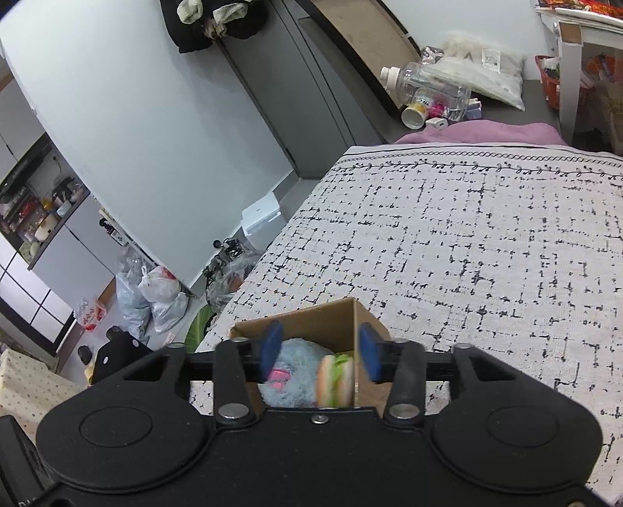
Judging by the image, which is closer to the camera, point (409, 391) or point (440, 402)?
point (409, 391)

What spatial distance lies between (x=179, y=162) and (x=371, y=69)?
0.971 metres

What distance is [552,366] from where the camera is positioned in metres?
0.189

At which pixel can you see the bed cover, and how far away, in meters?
[467, 242], 0.336 meters

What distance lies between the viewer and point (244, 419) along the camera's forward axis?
54 millimetres

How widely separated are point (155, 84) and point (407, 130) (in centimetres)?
111.5

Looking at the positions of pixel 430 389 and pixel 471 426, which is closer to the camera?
pixel 471 426

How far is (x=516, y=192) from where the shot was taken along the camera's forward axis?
34.2 cm

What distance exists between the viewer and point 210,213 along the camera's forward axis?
1342 millimetres

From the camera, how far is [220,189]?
53.59 inches

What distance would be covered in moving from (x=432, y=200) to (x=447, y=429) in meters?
0.408

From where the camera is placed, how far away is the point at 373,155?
1.859ft

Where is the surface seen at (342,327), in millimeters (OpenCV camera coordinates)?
(22, 68, 279)

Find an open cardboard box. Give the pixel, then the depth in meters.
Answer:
(311, 321), 0.279 meters

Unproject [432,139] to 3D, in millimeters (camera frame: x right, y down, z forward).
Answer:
(234, -244, 537)

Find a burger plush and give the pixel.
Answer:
(335,380)

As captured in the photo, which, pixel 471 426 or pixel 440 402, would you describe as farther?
pixel 440 402

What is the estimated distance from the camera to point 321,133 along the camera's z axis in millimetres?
1329

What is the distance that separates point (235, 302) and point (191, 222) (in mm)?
979

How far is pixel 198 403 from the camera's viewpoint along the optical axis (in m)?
0.359

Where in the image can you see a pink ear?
[279, 376]
